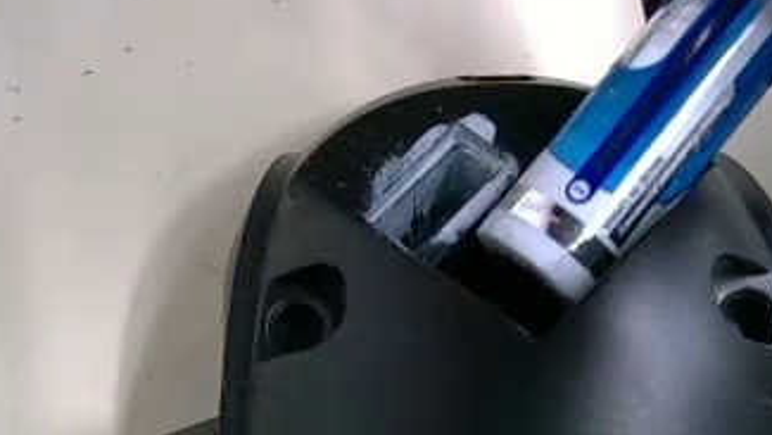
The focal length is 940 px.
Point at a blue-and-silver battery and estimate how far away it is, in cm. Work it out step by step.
Pixel: (652, 127)
Edges: (632, 44), (733, 126)
Size in pixels = √((733 − 632)² + (126 − 44)²) = 130 px
Real size ≈ 1.2 cm
Distance = focal length × real size / size in pixels = 940 × 1.2 / 130 = 8.7 cm
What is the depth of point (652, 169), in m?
0.087
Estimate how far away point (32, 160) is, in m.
0.120
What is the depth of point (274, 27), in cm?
12.8
